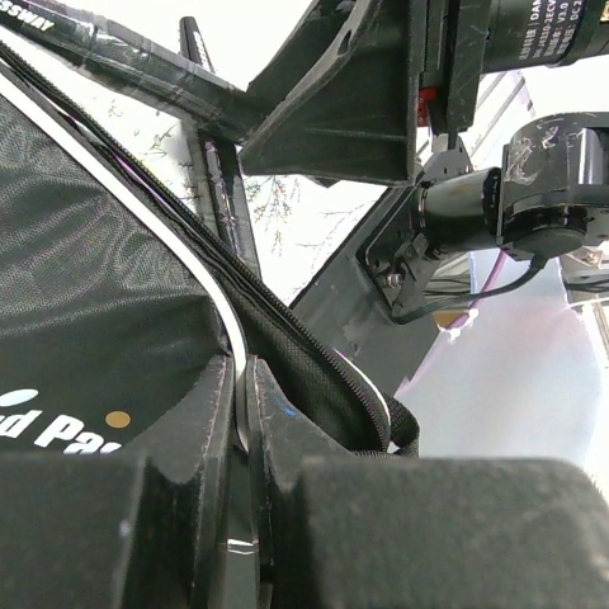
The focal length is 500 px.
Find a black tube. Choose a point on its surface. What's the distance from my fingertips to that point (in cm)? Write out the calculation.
Where the fingertips would meet: pixel (240, 369), depth ≈ 14.9 cm
Black tube: pixel (118, 57), depth ≈ 20.0 cm
Ahead = object depth - fingertip depth = 20.0 - 14.9 = 5.1 cm
Right of the fingertips ≈ -5.0 cm
Down from the fingertips ≈ -12.0 cm
Straight-line distance = √(ahead² + right² + down²) = √(5.1² + (-5.0)² + (-12.0)²) = 14.0 cm
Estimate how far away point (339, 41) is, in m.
0.185
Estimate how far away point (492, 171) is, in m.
0.371
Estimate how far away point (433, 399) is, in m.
0.422
